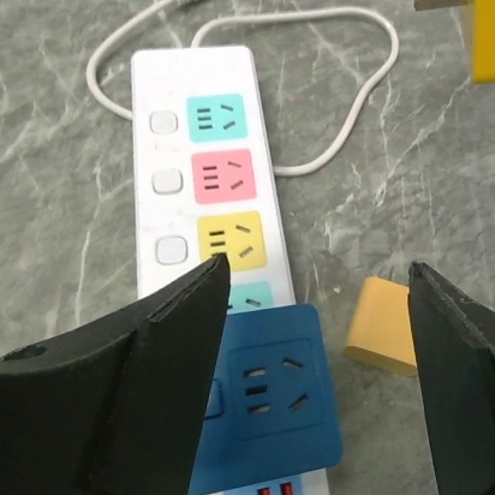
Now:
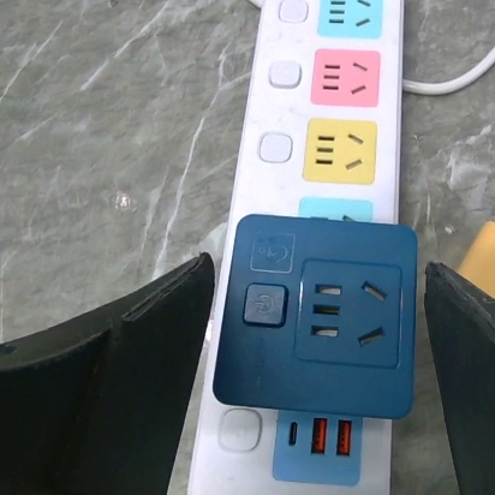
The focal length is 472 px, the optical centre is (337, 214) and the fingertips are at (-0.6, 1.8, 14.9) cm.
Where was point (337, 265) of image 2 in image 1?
[257, 349]
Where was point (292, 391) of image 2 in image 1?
[242, 468]
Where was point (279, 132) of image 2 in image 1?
[172, 235]
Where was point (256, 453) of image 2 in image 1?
out of view
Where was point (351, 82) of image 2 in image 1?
[229, 179]
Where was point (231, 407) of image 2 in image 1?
out of view
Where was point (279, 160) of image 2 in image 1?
[177, 261]
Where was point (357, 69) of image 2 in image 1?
[232, 166]
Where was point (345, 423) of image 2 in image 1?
[286, 485]
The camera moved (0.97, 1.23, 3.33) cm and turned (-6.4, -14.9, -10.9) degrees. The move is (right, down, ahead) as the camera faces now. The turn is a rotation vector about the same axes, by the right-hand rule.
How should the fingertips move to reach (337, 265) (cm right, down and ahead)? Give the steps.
Same point in image 1: (257, 349)
Lens distortion: small
With the camera's turn undone = (257, 349) rotated by (6.4, 14.9, 10.9) degrees = (362, 287)
Disparity in x = 362 − 337 = 25 px
Pixels from centre = 362 − 337 = 25 px
Depth = (focal length × move right − pixels from centre × move ahead) / disparity = (472 × 0.97 − 25 × 3.33) / 25 = (457.84 − 83.25) / 25 = 374.59 / 25 = 15.0 cm
Right of the camera = (x − centre x) × depth / focal length = (337 − 337) × 15.0 / 472 = 0.0 cm
Down from the camera = (y − centre y) × depth / focal length = (265 − 214) × 15.0 / 472 = 1.6 cm
Offset = (right, down, depth) − fingertips = (0.0, 1.6, 15.0) − (-0.6, 1.8, 14.9) = (0.6, -0.2, 0.1) cm
Would closing now pinch that exact spot? yes
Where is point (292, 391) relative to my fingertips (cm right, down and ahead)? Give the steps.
Same point in image 1: (242, 468)
Lens distortion: small
With the camera's turn undone = (242, 468) rotated by (6.4, 14.9, 10.9) degrees = (329, 388)
Disparity in x = 329 − 292 = 37 px
Pixels from centre = 329 − 337 = -8 px
Depth = (focal length × move right − pixels from centre × move ahead) / disparity = (472 × 0.97 − (-8) × 3.33) / 37 = (457.84 − (-26.64)) / 37 = 484.48 / 37 = 13.1 cm
Right of the camera = (x − centre x) × depth / focal length = (292 − 337) × 13.1 / 472 = -1.2 cm
Down from the camera = (y − centre y) × depth / focal length = (391 − 214) × 13.1 / 472 = 4.9 cm
Offset = (right, down, depth) − fingertips = (-1.2, 4.9, 13.1) − (-0.6, 1.8, 14.9) = (-0.6, 3.1, -1.8) cm
Would closing now pinch that exact spot? maybe
